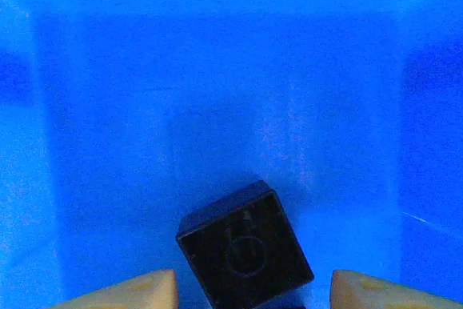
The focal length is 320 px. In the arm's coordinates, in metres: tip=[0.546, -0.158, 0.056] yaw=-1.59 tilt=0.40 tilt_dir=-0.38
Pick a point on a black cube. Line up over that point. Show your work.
Black cube: at (244, 259)
Going straight down, the gripper lands at: (251, 281)
Error right in the image ≈ -0.002 m
Error up in the image ≈ 0.008 m
Image right, in the arm's axes = (cos(yaw), sin(yaw)) = (cos(-1.59), sin(-1.59)) = (-0.019, -1.000)
Image up, in the arm's axes = (-sin(yaw), cos(yaw)) = (1.000, -0.019)
Move = error right · image right + error up · image up = -0.002 · (-0.019, -1.000) + 0.008 · (1.000, -0.019) = (0.008, 0.002) m
Target = tip + move = (0.546, -0.158) + (0.008, 0.002) = (0.554, -0.156) m
Distance to move = √(0.008² + 0.002²) = 0.008 m
Lined up before moving (within 0.02 m)? 0.008 < 0.02, so yes
